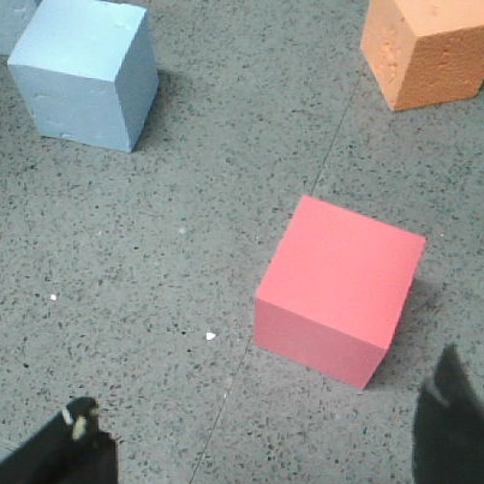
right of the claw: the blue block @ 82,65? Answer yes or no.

no

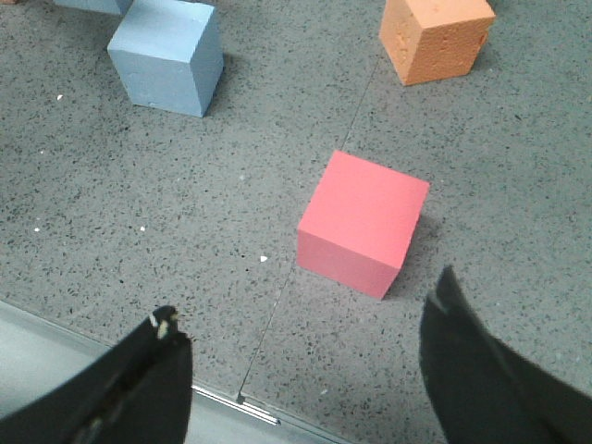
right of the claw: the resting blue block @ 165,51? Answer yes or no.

no

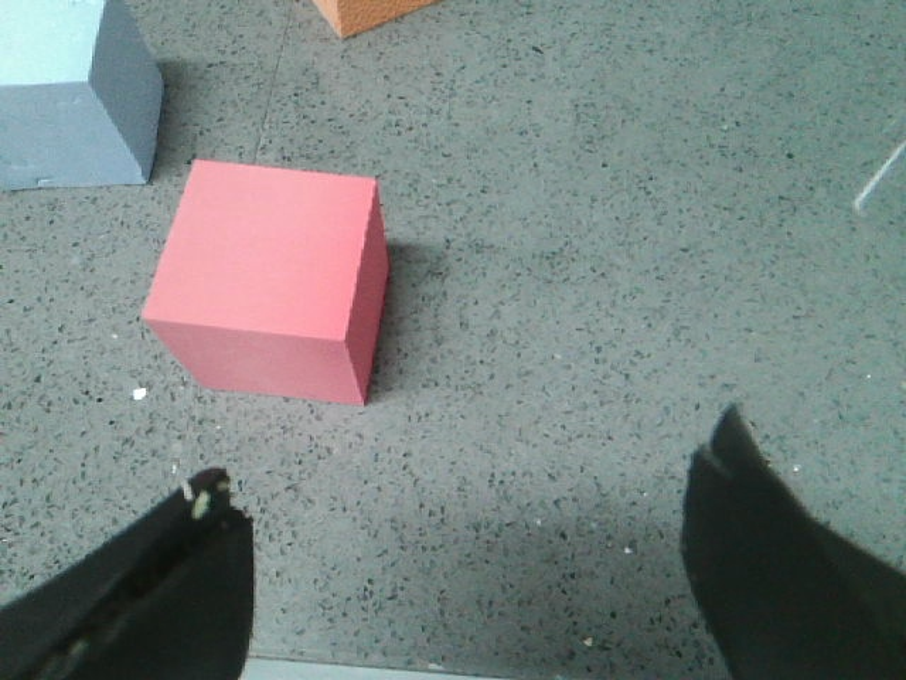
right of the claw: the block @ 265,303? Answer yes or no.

no

